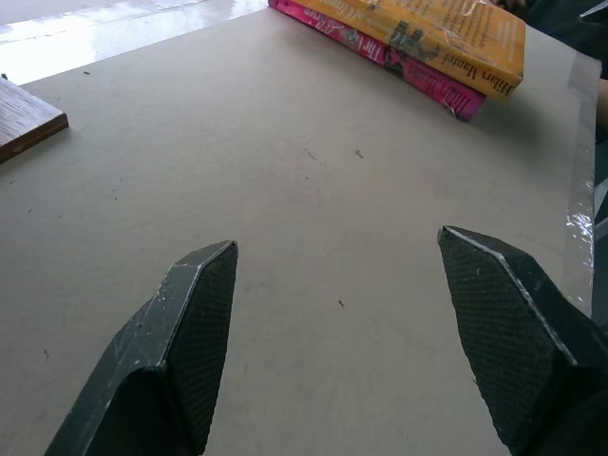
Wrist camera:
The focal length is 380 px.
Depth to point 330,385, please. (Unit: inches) Roughly 5.9 in.
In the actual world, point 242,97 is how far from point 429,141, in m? Somewhere around 0.147 m.
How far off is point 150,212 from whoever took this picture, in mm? About 177 mm.
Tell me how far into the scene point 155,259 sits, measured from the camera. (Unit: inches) Close to 6.4 in.
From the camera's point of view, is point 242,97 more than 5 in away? yep
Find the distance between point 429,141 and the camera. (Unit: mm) 294 mm, roughly.
